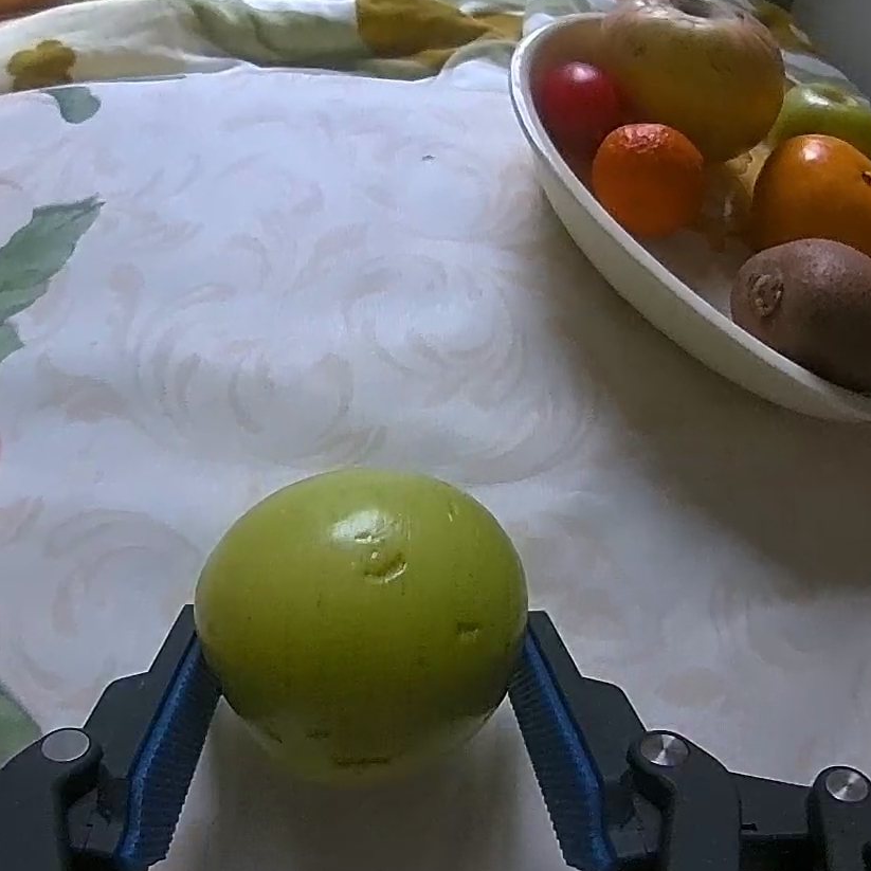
Exceeds 30 millimeters in width: the green apple at column 362, row 603? Answer in JSON.
Answer:
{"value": true}
How distant is the green apple at column 362, row 603 from the white bowl at column 679, row 288? Use mm. Answer in JSON.
Answer:
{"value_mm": 109}
Quick one: depth of the green apple at column 362, row 603? Use mm. Answer in JSON.
Answer:
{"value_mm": 86}
